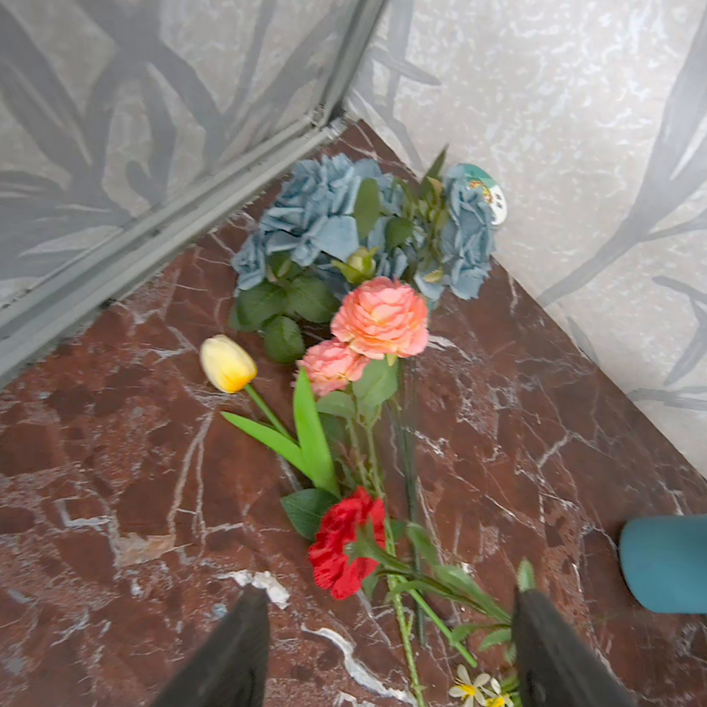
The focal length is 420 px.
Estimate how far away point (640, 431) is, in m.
0.625
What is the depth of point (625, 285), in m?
0.559
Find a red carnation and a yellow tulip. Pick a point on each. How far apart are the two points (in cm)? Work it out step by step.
Red carnation: at (338, 573), depth: about 28.8 cm
Yellow tulip: at (229, 367), depth: about 32.7 cm
Offset across the image: about 16.0 cm
Depth offset = 32.7 - 28.8 = 3.9 cm
Total distance = sqrt(offset across the image^2 + depth offset^2) = sqrt(16.0^2 + 3.9^2) = 16.5 cm
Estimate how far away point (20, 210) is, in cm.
29.0
